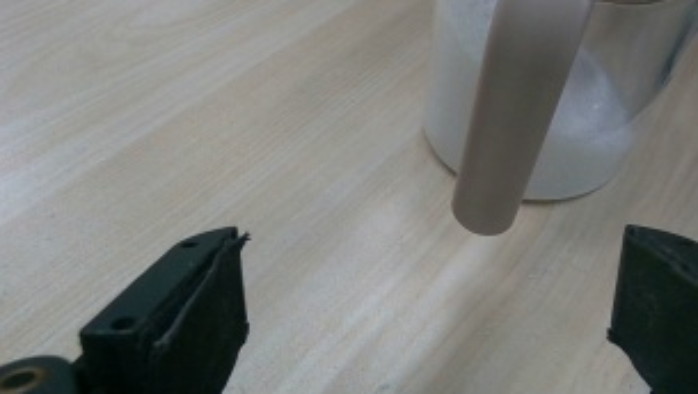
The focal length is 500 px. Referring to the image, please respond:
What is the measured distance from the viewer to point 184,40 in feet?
0.796

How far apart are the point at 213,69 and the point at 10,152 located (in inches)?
3.29

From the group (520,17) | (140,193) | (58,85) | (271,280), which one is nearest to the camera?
(520,17)

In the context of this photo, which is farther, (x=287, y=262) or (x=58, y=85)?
(x=58, y=85)

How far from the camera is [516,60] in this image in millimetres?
101

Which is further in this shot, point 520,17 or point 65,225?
point 65,225

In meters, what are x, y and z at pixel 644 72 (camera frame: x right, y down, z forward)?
(0.083, -0.035, 0.134)

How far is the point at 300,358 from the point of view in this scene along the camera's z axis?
0.464 feet

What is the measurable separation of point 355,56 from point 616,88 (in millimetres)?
126

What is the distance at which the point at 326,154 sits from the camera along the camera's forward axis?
19.3 centimetres

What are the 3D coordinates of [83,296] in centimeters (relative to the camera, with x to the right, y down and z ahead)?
(-8.0, 3.0, 15.6)

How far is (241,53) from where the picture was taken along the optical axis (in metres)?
0.235

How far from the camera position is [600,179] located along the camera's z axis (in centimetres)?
17.1

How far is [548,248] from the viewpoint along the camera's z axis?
0.162 metres

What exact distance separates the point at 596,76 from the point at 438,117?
0.194ft

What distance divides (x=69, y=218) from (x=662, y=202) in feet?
0.685

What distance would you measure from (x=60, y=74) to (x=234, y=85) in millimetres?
76

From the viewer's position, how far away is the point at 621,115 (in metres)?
0.147

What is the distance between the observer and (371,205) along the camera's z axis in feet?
0.578

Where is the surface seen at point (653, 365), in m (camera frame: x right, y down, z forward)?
(0.051, 0.028, 0.078)

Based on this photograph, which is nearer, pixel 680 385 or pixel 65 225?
pixel 680 385

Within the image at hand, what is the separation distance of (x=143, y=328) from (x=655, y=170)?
7.41 inches

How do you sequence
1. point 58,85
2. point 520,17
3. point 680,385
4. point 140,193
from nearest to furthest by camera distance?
point 680,385 < point 520,17 < point 140,193 < point 58,85
